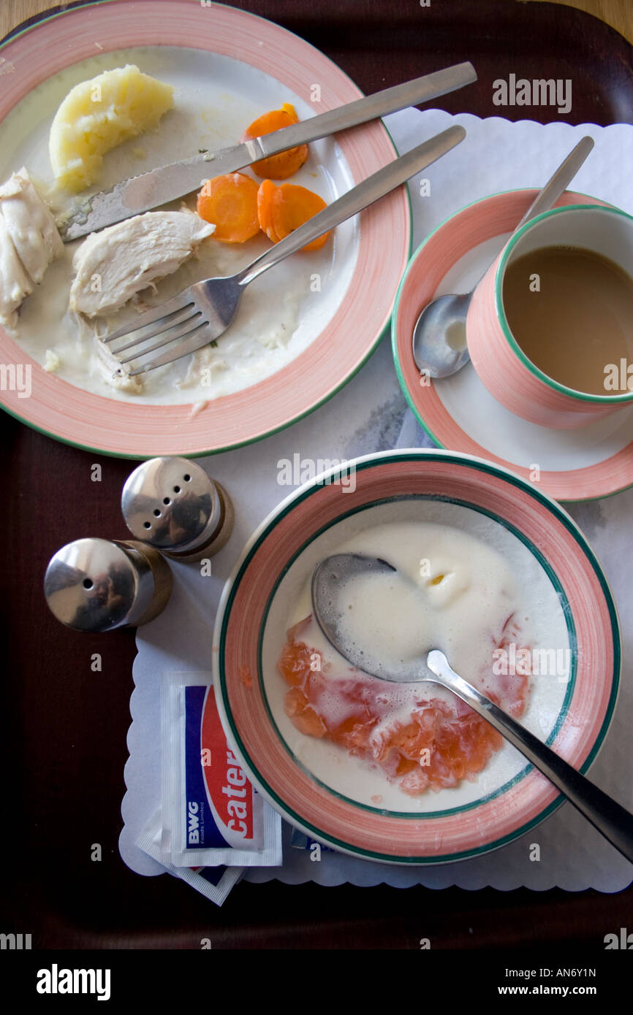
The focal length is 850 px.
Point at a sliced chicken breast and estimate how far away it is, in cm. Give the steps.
Position in the image: (132, 258)
Edges: (70, 296), (198, 217)
Size in the image = √((198 − 70)² + (296 − 217)²) = 150 px
Physical size ≈ 7.3 cm
Distance = focal length × physical size ÷ size in the image = 850 × 7.3 ÷ 150 = 41.4 cm
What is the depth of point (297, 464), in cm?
41.6
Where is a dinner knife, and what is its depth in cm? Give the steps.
Position in the image: (249, 153)
Edges: (57, 223), (471, 68)
Size in the image = √((471 − 57)² + (223 − 68)²) = 442 px
Physical size ≈ 22.2 cm
Distance = focal length × physical size ÷ size in the image = 850 × 22.2 ÷ 442 = 42.7 cm
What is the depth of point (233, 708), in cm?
36.0
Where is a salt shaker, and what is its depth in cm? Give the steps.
Position in the image: (107, 583)
Edges: (44, 587), (171, 582)
Size in the image = √((171 − 44)² + (587 − 582)²) = 127 px
Physical size ≈ 5.2 cm
Distance = focal length × physical size ÷ size in the image = 850 × 5.2 ÷ 127 = 34.8 cm
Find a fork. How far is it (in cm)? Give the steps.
Position in the image: (226, 290)
Edges: (123, 364), (461, 129)
Size in the image = √((461 − 123)² + (364 − 129)²) = 412 px
Physical size ≈ 20.2 cm
Distance = focal length × physical size ÷ size in the image = 850 × 20.2 ÷ 412 = 41.7 cm
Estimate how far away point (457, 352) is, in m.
0.396
